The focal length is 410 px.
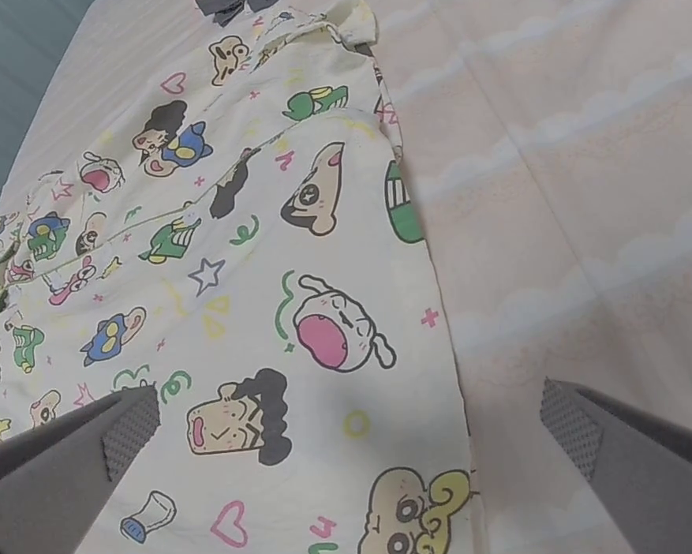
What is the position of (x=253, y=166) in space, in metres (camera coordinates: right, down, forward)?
(-0.056, -0.065, 0.236)

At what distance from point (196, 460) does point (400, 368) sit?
0.112 meters

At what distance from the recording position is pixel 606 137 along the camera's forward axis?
0.165 metres

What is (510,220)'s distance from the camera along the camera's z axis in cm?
17.5

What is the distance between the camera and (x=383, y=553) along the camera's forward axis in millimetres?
145

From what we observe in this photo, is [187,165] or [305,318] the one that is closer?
[305,318]

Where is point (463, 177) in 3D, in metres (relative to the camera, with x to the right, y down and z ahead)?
(0.059, -0.048, 0.194)

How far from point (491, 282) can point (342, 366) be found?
0.240 ft

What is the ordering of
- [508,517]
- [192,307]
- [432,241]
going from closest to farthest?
[508,517] < [432,241] < [192,307]

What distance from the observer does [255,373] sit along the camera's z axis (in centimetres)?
19.8

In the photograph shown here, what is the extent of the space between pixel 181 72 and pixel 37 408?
30.3cm

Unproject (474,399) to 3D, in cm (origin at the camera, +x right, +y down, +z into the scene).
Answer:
(4.9, 4.8, 15.4)

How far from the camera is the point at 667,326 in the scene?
5.16 inches

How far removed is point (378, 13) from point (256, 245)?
0.210 metres

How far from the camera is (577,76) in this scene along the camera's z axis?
18.1 cm

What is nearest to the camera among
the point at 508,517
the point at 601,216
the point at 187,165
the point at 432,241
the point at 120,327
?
the point at 508,517

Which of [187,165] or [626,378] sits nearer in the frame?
[626,378]

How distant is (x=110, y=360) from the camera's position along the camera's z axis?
0.825 feet

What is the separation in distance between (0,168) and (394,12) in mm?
2229

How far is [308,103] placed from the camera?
0.259 metres

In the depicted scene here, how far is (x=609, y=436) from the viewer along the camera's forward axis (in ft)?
0.257

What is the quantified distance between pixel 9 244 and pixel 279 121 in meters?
0.402

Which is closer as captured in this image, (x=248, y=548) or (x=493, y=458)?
(x=493, y=458)
